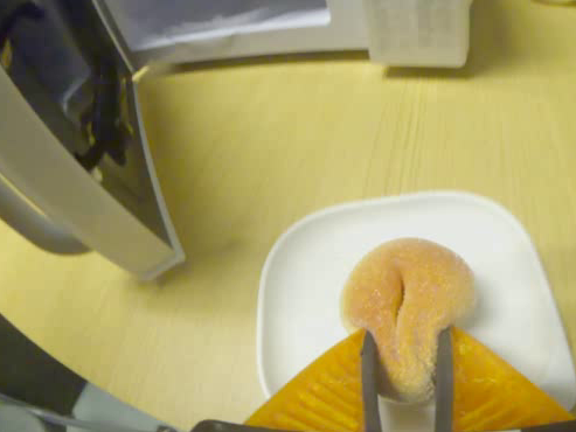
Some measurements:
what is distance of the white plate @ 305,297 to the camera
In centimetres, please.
19.6 cm
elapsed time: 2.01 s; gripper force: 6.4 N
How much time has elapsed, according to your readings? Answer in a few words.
2.01 s
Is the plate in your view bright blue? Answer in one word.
No
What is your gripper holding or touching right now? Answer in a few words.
A round, golden-brown bread or donut.
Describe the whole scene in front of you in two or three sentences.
My gripper, with orange fingers and grey tips, is pinching a golden-brown bread or donut over a white plate with rounded corners. The plate is on a light, wood-look surface. Behind it is a white appliance that looks like a microwave, with its door open on the left.
